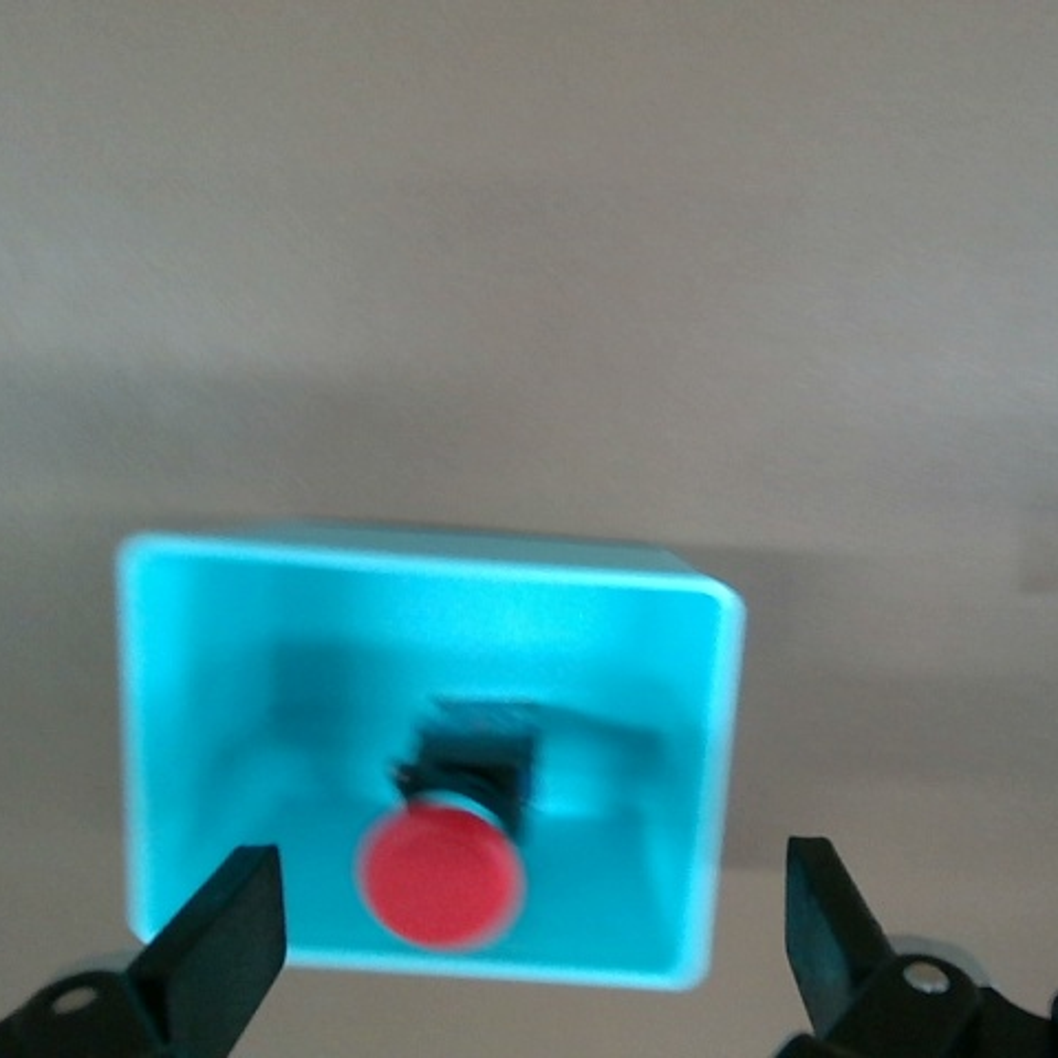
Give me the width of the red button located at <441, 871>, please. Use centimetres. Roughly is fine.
4
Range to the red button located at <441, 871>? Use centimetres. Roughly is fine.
20
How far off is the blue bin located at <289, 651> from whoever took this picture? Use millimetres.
277
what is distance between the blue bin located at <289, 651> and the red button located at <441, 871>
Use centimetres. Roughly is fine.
10
